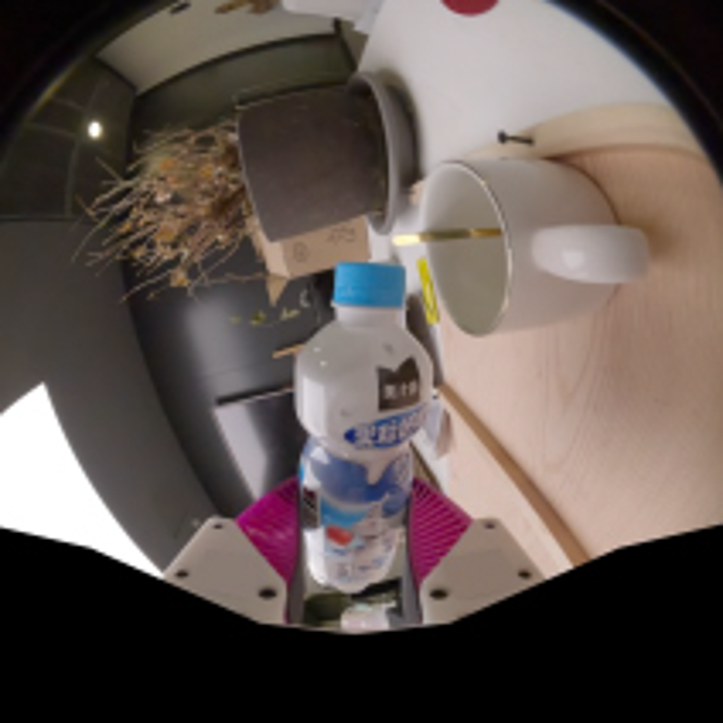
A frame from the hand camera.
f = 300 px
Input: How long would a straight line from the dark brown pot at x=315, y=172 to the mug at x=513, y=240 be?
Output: 0.29 m
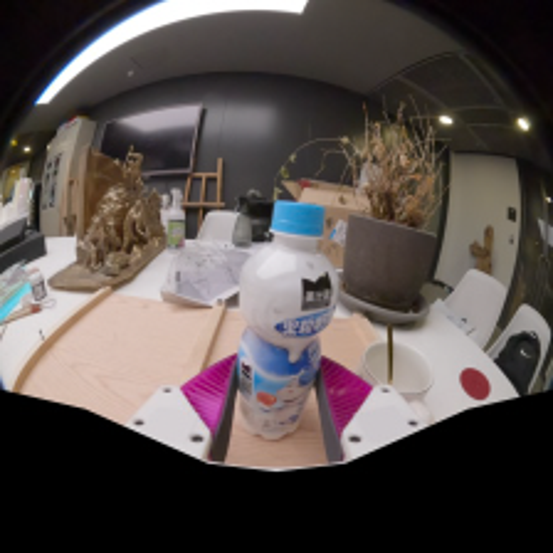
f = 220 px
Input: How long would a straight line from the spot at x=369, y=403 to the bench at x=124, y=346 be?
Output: 0.31 m
